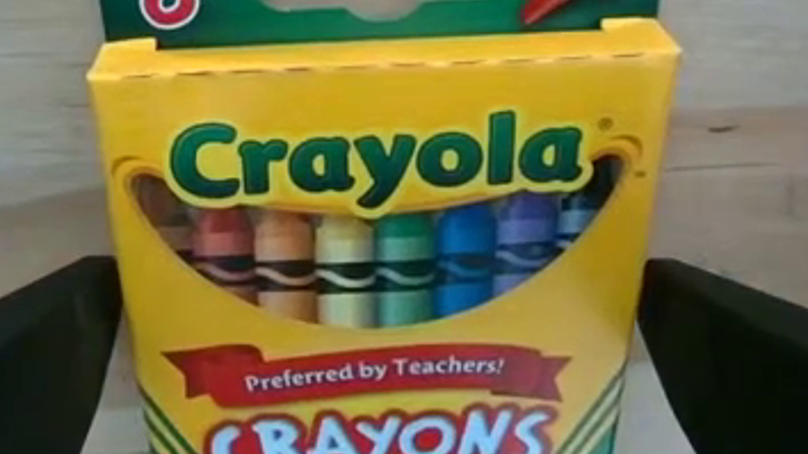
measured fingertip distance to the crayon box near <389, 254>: 2 cm
